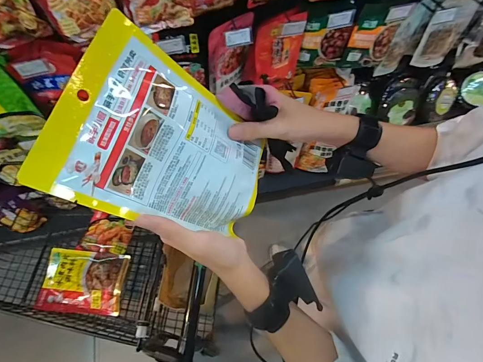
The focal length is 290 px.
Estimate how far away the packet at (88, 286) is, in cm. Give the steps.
Edge pixels: (44, 278), (123, 287)
Real span ≈ 22.5 cm
Span in pixels = √((123 − 44)² + (287 − 278)²) = 80 px
Distance = focal length × real span / span in pixels = 290 × 22.5 / 80 = 81.6 cm
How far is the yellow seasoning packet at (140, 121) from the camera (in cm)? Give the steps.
Edge pixels: (61, 93), (255, 200)
Real span ≈ 23.4 cm
Span in pixels = √((255 − 61)² + (200 − 93)²) = 222 px
Distance = focal length × real span / span in pixels = 290 × 23.4 / 222 = 30.6 cm
